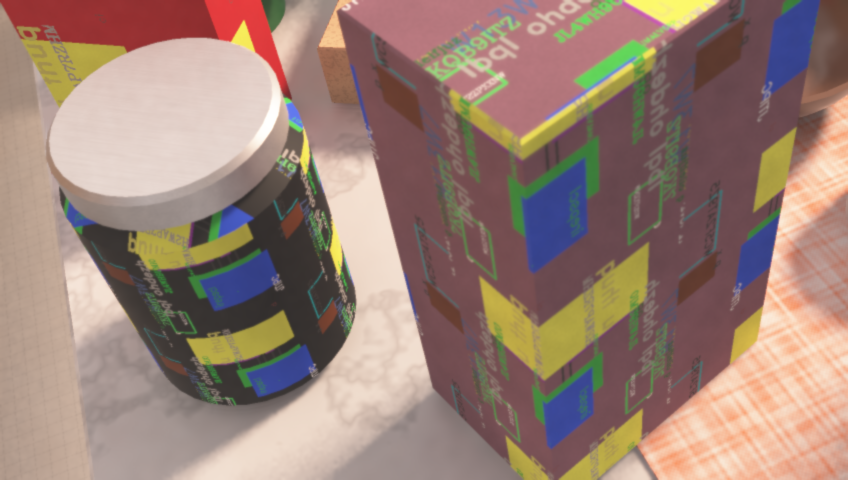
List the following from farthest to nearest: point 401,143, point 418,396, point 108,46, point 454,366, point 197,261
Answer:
point 108,46 > point 418,396 > point 454,366 > point 197,261 > point 401,143

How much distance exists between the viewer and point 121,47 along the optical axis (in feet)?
1.424

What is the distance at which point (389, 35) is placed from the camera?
23.4cm

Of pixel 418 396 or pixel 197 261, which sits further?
pixel 418 396

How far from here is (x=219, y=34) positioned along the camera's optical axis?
41.4 centimetres

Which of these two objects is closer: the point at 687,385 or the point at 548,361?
the point at 548,361

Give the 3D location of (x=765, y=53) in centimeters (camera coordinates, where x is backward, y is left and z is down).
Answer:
(-25.1, -8.3, -4.6)

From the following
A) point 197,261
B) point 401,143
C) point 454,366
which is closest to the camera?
point 401,143

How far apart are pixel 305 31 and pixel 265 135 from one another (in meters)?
0.227

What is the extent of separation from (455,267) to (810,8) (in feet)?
0.365

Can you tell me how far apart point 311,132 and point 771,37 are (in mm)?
263

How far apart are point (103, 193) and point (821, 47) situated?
1.033 ft

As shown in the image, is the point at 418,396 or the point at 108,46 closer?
the point at 418,396

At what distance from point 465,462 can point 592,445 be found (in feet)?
0.170

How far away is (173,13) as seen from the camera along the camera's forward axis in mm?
410

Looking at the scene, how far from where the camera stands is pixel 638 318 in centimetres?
29.1

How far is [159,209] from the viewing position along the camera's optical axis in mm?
299

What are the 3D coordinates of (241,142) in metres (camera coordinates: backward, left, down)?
(-0.306, 0.054, -0.029)

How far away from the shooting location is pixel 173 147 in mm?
308

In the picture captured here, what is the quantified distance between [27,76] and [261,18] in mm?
1767

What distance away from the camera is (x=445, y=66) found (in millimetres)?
225

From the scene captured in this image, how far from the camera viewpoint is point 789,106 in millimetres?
276

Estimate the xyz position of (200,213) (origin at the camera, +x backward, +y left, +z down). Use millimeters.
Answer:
(-304, 66, -8)
